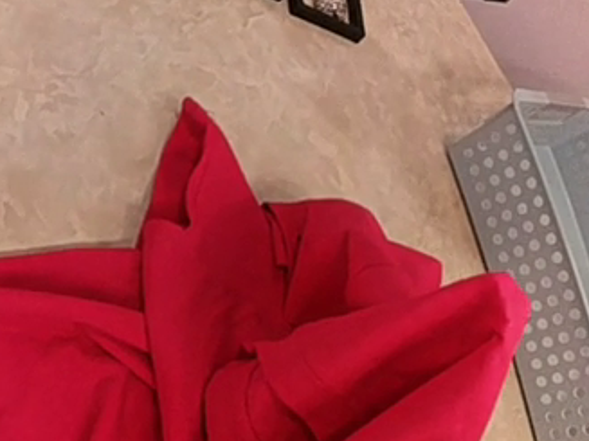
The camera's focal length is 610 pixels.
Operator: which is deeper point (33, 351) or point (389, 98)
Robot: Point (389, 98) is the farther one.
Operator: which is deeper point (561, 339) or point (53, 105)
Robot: Point (561, 339) is the farther one.
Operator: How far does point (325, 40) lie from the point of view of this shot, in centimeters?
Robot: Point (325, 40) sits about 47.8 centimeters away.
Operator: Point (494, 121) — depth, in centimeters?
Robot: Roughly 47.7 centimeters.
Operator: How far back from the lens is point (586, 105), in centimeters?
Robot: Close to 54.8 centimeters.
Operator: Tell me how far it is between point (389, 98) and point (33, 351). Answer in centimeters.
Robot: Approximately 34.6 centimeters.
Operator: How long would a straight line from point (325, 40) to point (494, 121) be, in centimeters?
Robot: About 14.8 centimeters apart.
